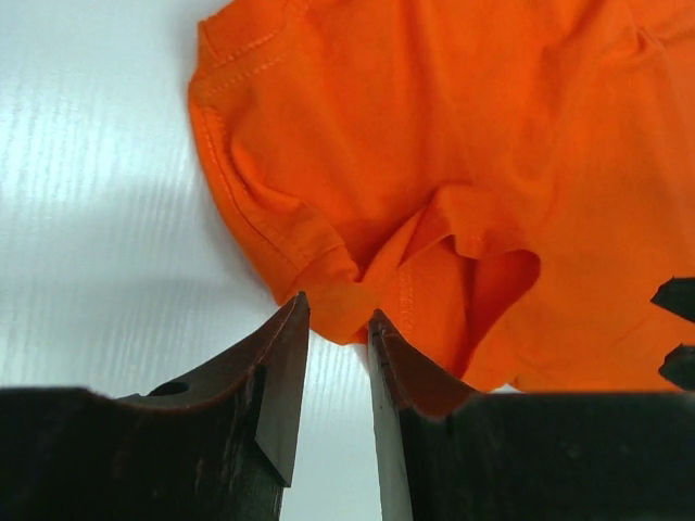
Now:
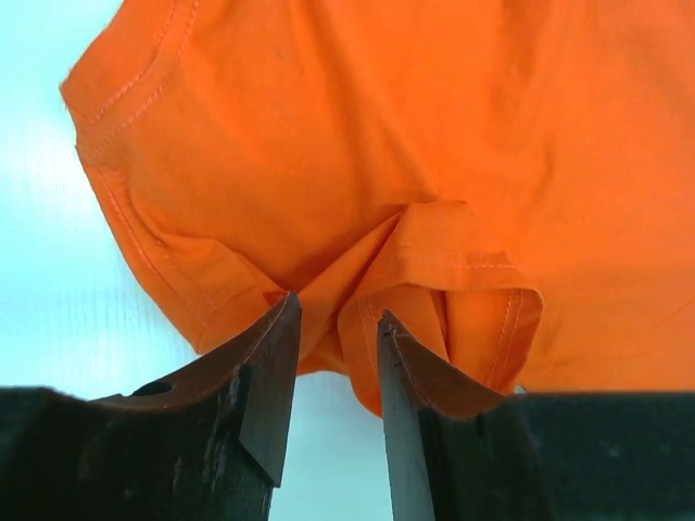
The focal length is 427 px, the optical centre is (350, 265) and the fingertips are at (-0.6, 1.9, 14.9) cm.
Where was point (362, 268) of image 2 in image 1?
[413, 239]
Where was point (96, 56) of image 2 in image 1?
[250, 3]
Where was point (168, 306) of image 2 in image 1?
[257, 255]
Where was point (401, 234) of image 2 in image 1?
[444, 212]
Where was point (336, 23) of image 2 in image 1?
[428, 31]
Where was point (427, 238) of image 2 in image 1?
[464, 217]
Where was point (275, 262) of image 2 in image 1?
[348, 226]
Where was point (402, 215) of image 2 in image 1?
[447, 195]
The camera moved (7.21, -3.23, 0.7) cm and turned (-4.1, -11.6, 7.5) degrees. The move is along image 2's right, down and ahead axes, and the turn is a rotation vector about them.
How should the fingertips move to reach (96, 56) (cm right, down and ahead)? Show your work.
Same point in image 1: (250, 3)
Lens distortion: small
Without the rotation = (250, 3) rotated by (4.1, 11.6, -7.5) degrees = (300, -21)
Disparity in x = 300 - 96 = 204 px
Pixels from centre = 300 - 350 = -50 px
Depth = (focal length * move right - pixels from centre * move ahead) / disparity = (427 * 7.21 - (-50) * 0.7) / 204 = (3078.67 - (-35)) / 204 = 3113.67 / 204 = 15.3 cm
Right of the camera: about -9.3 cm
Down from the camera: about -7.6 cm
From the fingertips = (right, down, depth) - fingertips = (-9.3, -7.6, 15.3) - (-0.6, 1.9, 14.9) = (-8.7, -9.5, 0.4) cm
Between the fingers? no
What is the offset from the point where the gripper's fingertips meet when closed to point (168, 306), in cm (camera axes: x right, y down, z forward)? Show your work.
Same point in image 1: (257, 255)
Lens distortion: small
Without the rotation = (257, 255) rotated by (4.1, 11.6, -7.5) degrees = (342, 231)
Disparity in x = 342 - 168 = 174 px
Pixels from centre = 342 - 350 = -8 px
Depth = (focal length * move right - pixels from centre * move ahead) / disparity = (427 * 7.21 - (-8) * 0.7) / 174 = (3078.67 - (-5.6)) / 174 = 3084.27 / 174 = 17.7 cm
Right of the camera = (x - centre x) * depth / focal length = (168 - 350) * 17.7 / 427 = -7.5 cm
Down from the camera = (y - centre y) * depth / focal length = (306 - 265) * 17.7 / 427 = 1.7 cm
From the fingertips = (right, down, depth) - fingertips = (-7.5, 1.7, 17.7) - (-0.6, 1.9, 14.9) = (-6.9, -0.2, 2.8) cm
Between the fingers? no
